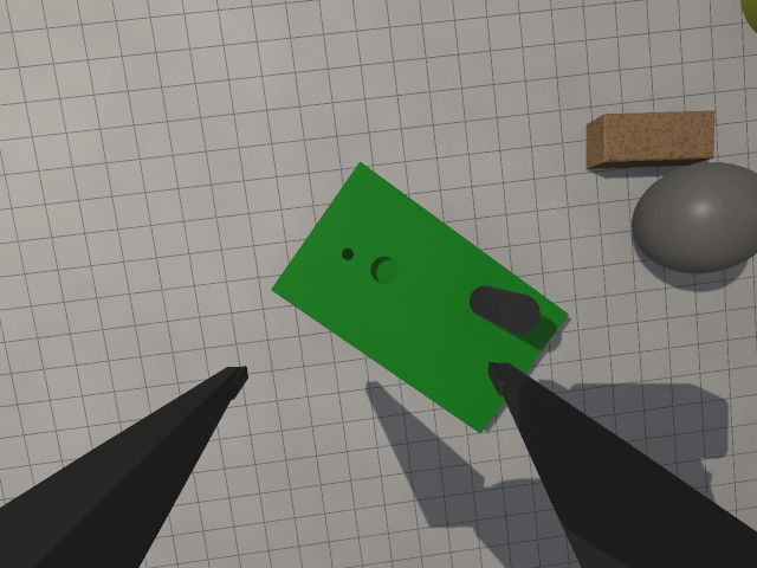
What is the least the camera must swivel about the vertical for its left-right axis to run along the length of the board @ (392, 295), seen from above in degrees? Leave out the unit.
35
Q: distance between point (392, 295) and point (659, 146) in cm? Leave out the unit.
16.7
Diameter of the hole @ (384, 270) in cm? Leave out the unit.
1.5
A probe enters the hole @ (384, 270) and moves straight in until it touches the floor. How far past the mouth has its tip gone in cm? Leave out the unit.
0.6
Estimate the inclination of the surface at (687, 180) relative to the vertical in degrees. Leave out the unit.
25
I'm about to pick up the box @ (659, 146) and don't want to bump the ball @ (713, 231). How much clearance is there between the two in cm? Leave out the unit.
0.8
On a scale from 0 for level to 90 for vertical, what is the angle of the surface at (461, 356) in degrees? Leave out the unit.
0
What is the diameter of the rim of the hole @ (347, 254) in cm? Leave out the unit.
0.7
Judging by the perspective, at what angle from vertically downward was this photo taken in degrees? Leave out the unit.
5
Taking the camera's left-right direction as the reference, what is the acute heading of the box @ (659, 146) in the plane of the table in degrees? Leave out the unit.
2
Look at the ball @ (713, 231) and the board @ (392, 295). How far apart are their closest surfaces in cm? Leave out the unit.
5.1
